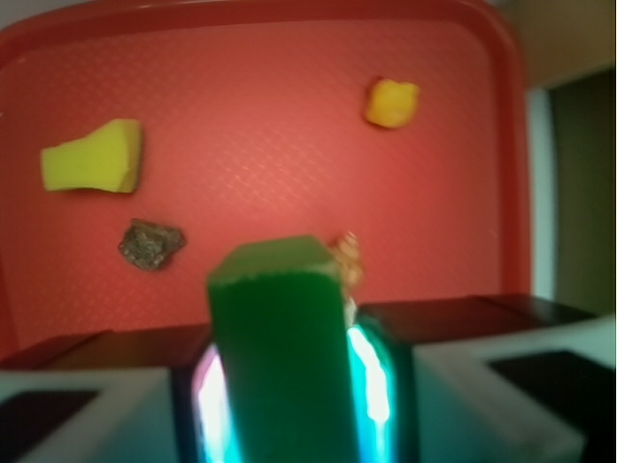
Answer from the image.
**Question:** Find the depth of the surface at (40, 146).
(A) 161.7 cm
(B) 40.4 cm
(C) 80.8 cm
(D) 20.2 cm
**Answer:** (D)

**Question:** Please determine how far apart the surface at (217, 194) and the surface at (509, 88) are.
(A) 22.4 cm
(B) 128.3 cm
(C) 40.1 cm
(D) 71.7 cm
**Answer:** (A)

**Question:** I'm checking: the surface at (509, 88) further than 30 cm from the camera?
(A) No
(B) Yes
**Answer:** (A)

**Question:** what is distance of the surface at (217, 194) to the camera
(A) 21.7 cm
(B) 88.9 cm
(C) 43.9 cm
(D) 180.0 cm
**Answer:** (A)

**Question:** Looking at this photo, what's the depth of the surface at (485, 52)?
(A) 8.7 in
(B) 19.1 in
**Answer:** (A)

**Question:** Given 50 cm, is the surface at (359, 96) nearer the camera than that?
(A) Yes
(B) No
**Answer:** (A)

